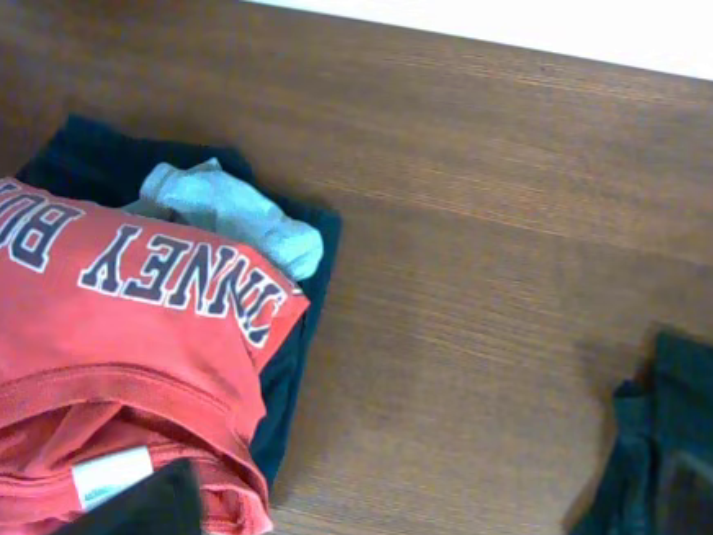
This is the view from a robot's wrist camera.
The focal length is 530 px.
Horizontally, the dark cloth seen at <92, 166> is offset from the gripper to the left.
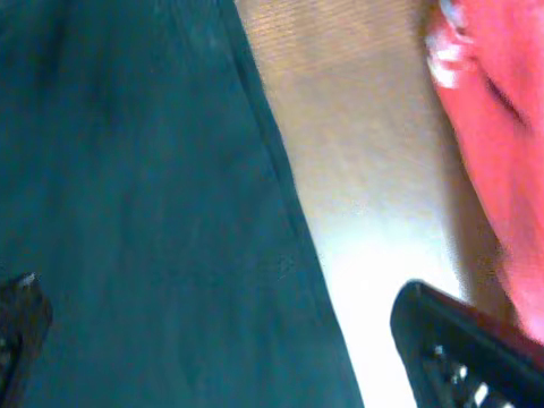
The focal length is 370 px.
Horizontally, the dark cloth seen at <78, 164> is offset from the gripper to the left.
